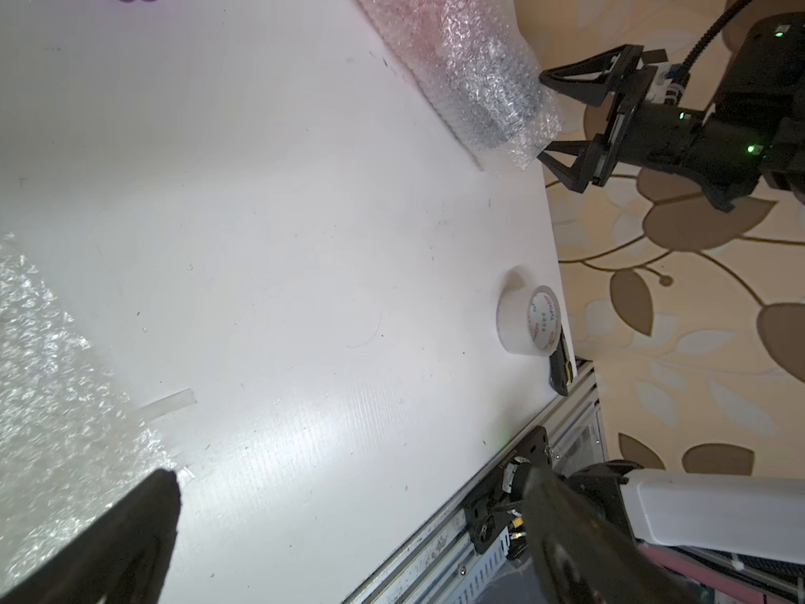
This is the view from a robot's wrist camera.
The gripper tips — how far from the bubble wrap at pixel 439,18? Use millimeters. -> About 437 millimeters straight-line.
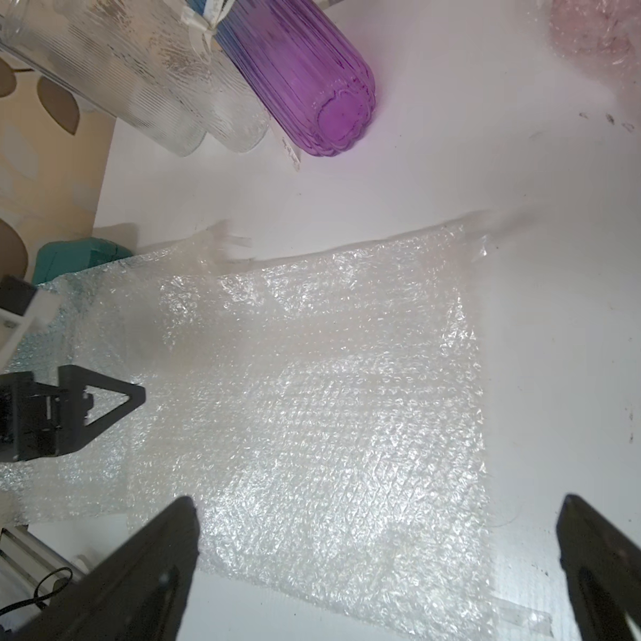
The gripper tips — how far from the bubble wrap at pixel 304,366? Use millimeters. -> About 266 millimeters straight-line.
